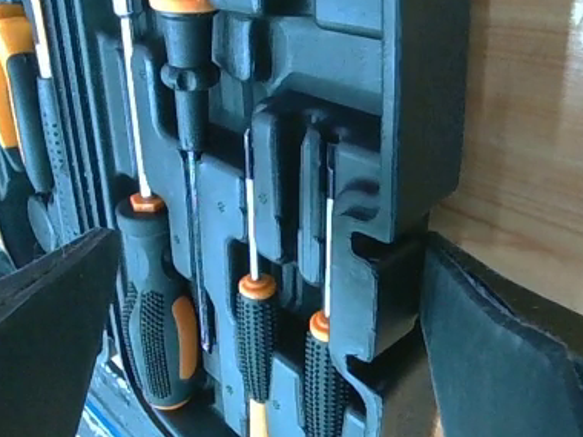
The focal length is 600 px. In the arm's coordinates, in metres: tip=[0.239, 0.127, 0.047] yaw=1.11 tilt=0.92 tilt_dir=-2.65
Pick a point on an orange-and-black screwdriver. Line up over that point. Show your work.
Orange-and-black screwdriver: at (256, 289)
Spot straight below the gripper: (270, 241)
Gap right in the picture ≈ -0.008 m
Gap up in the picture ≈ -0.020 m
Picture right, in the arm's axes = (cos(yaw), sin(yaw)) = (cos(1.11), sin(1.11)) = (0.445, 0.896)
Picture up, in the arm's axes = (-sin(yaw), cos(yaw)) = (-0.896, 0.445)
Move = gap right × picture right + gap up × picture up = -0.008 × (0.445, 0.896) + (-0.020) × (-0.896, 0.445) = (0.014, -0.016) m
New position = tip + move = (0.239, 0.127) + (0.014, -0.016) = (0.253, 0.111) m
Distance to move = √(0.014² + (-0.016)²) = 0.021 m
Already lined up (within 0.02 m)? 0.021 ≥ 0.02, so no
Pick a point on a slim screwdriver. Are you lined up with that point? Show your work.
Slim screwdriver: at (158, 312)
Spot straight below the gripper: (270, 241)
Gap right in the picture ≈ -0.058 m
Gap up in the picture ≈ -0.052 m
Picture right, in the arm's axes = (cos(yaw), sin(yaw)) = (cos(1.11), sin(1.11)) = (0.445, 0.896)
Picture up, in the arm's axes = (-sin(yaw), cos(yaw)) = (-0.896, 0.445)
Move = gap right × picture right + gap up × picture up = -0.058 × (0.445, 0.896) + (-0.052) × (-0.896, 0.445) = (0.021, -0.075) m
New position = tip + move = (0.239, 0.127) + (0.021, -0.075) = (0.260, 0.052) m
Distance to move = √(0.021² + (-0.075)²) = 0.078 m
Lined up (within 0.02 m)? 0.078 ≥ 0.02, so no
